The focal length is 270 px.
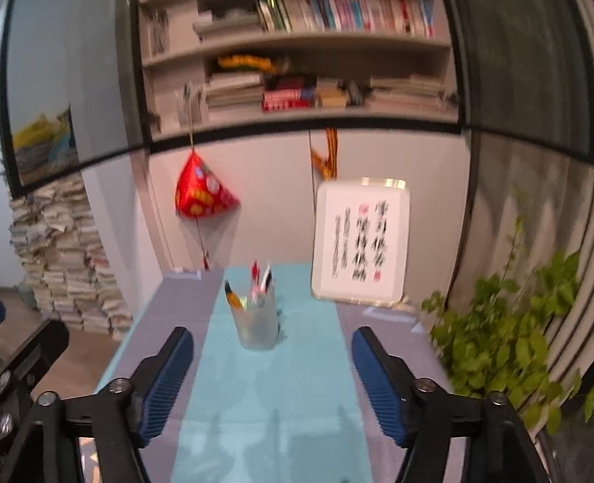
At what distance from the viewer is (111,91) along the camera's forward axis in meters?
0.558

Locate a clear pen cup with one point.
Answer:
[256,321]

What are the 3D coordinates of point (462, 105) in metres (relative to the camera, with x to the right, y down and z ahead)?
(0.538, -0.440, 0.682)

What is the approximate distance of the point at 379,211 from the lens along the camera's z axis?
51.8cm

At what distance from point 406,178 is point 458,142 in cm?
23.2

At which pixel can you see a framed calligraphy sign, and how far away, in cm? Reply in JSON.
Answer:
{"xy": [359, 241], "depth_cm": 53.0}

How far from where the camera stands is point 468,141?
0.731m

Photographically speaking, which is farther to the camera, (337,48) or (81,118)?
(337,48)

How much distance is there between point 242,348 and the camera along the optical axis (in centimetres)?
43.7

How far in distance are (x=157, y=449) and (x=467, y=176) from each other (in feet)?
3.460

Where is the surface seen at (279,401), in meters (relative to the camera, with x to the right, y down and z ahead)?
(-0.021, 0.224, 0.337)

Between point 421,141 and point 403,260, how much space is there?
1.487ft

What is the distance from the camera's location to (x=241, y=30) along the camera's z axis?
643mm

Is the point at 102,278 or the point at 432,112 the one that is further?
the point at 102,278

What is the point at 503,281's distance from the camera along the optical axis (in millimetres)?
512

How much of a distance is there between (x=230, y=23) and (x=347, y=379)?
0.939 m

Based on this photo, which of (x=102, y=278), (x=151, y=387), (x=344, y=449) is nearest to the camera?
(x=151, y=387)

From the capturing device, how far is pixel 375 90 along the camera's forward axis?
796 millimetres

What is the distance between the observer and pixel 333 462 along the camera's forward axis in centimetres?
24.6

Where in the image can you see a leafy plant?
[511,341]
